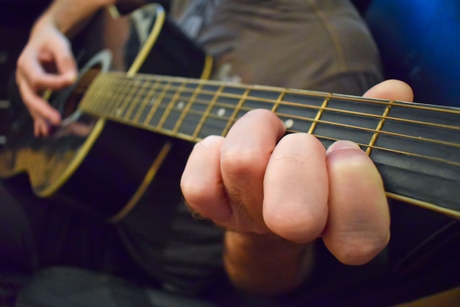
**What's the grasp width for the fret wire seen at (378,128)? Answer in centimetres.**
0.2 centimeters

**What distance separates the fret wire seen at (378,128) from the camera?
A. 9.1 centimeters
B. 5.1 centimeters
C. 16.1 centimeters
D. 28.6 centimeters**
D. 28.6 centimeters

